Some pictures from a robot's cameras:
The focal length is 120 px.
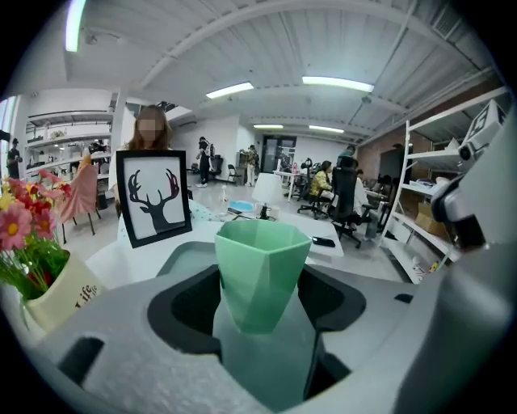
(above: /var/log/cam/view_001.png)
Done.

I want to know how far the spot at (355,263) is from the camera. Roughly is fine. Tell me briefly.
Roughly 4 feet.
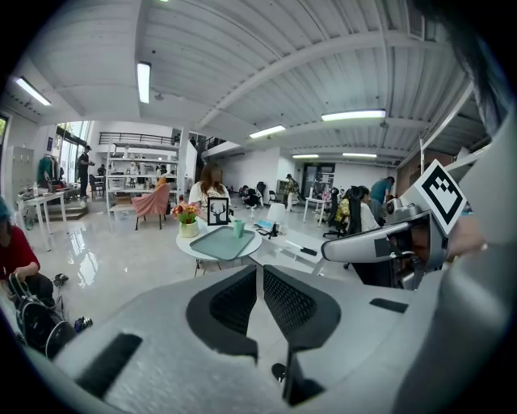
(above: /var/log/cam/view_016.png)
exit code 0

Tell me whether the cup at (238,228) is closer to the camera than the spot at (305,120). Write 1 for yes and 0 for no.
1
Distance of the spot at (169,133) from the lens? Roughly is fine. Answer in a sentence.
I'd estimate 11 feet.
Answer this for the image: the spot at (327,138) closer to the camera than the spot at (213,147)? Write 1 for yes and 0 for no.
1
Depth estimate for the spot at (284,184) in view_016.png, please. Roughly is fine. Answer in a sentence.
The depth is 18 feet.
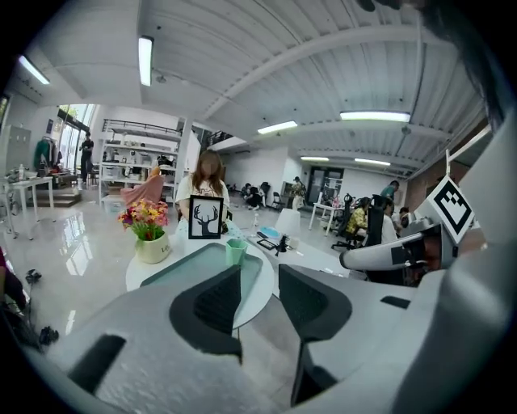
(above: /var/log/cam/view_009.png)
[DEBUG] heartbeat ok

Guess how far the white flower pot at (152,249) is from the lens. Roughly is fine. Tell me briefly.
Roughly 1 foot from the viewpoint.
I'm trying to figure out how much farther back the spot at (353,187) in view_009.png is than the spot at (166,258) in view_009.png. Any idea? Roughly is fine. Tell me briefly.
By about 14 feet.
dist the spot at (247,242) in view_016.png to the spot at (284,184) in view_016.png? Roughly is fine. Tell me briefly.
Best guess: 17 feet.
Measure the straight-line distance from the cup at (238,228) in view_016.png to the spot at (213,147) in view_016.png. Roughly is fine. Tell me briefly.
Approximately 21 feet.
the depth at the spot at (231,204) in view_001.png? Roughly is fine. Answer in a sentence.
That's 4 feet.
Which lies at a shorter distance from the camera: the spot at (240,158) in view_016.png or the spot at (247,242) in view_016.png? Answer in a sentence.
The nearer one is the spot at (247,242) in view_016.png.
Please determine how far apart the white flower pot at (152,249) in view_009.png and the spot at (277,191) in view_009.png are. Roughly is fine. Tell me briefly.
About 16 feet, straight-line.
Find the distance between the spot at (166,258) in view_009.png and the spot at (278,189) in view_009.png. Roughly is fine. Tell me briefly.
~16 feet
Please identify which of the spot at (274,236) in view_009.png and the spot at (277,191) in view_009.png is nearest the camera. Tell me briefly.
The spot at (274,236) in view_009.png, I think.
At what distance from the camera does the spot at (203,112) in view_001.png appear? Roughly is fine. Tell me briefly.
Roughly 12 feet from the viewpoint.
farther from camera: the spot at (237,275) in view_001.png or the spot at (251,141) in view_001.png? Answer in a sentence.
The spot at (251,141) in view_001.png is more distant.
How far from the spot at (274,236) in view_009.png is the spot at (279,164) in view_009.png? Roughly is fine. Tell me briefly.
Somewhere around 14 feet.
